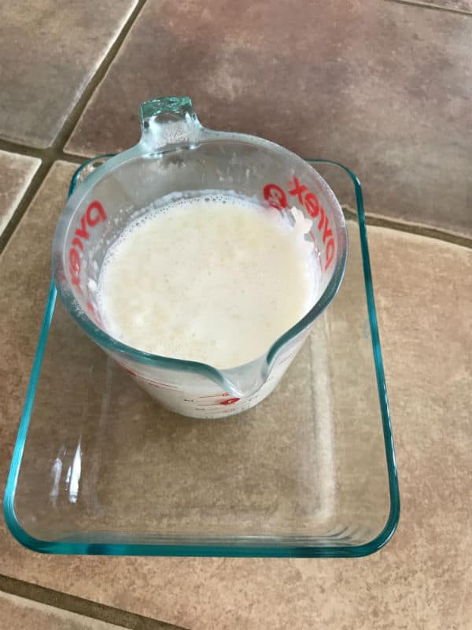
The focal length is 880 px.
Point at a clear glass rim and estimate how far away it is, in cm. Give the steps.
Pixel: (171, 361)
Edge pixels: (53, 261), (343, 268)
Size in pixels = sqrt((343 - 53)^2 + (268 - 261)^2) = 290 px
Physical size: about 11.7 cm
Distance from the camera = focal length * physical size / size in pixels = 880 * 11.7 / 290 = 35.5 cm
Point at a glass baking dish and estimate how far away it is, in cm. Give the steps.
Pixel: (212, 465)
Edge pixels: (7, 483), (388, 408)
Size in pixels = sqrt((388 - 7)^2 + (483 - 408)^2) = 388 px
Physical size: about 18.1 cm
Distance from the camera = focal length * physical size / size in pixels = 880 * 18.1 / 388 = 41.1 cm
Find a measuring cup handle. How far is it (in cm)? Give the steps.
Pixel: (168, 123)
Edge pixels: (141, 124), (199, 120)
Size in pixels = sqrt((199 - 141)^2 + (124 - 120)^2) = 58 px
Physical size: about 2.7 cm
Distance from the camera = focal length * physical size / size in pixels = 880 * 2.7 / 58 = 41.0 cm
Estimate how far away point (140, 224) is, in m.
0.438
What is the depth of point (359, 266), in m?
0.445
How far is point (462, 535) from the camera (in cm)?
40.6
